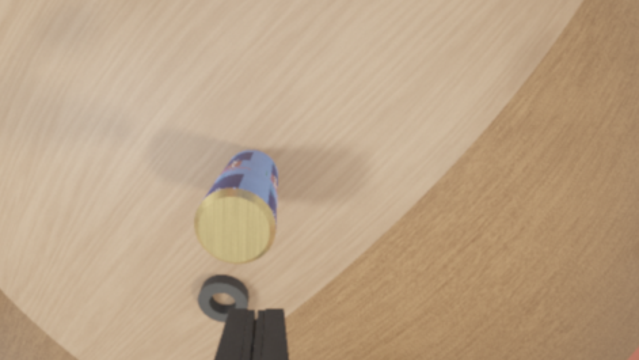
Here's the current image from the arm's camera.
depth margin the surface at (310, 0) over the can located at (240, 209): 9.0 cm
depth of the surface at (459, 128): 32.9 cm
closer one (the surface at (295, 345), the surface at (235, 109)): The surface at (235, 109)
